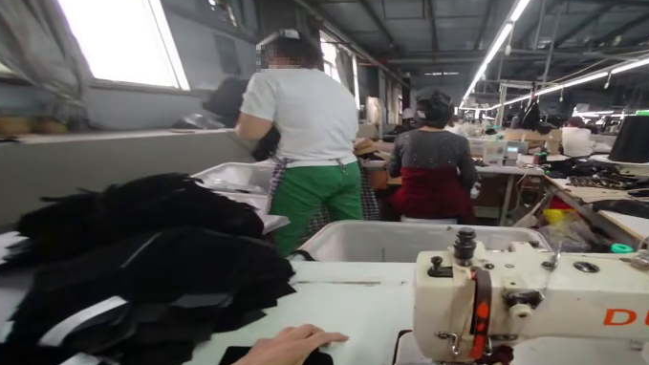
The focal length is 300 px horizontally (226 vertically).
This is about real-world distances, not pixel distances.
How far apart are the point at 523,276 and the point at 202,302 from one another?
1.373 ft

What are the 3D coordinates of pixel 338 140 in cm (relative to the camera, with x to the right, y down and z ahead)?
(6.1, -21.1, 126.6)

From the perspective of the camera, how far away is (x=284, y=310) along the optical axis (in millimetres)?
493

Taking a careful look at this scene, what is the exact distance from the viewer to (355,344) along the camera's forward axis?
0.379 metres

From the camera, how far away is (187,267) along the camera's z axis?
0.552m

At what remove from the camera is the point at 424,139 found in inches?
56.89

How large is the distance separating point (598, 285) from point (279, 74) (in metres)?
1.197

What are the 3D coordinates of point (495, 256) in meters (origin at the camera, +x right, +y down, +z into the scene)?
(0.143, 0.085, 0.228)

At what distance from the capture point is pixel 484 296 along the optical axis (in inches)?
6.20

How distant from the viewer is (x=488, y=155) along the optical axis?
69.50 inches

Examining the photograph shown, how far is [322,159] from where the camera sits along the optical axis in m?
1.278

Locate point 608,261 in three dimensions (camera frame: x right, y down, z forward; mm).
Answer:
(242, 89, 189)

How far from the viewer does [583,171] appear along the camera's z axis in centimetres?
145.1

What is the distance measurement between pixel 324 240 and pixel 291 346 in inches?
28.47

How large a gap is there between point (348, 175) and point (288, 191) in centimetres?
24.2

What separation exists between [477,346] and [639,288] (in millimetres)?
143

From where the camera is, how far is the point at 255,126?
122.2cm

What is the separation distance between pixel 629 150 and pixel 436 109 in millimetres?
1117
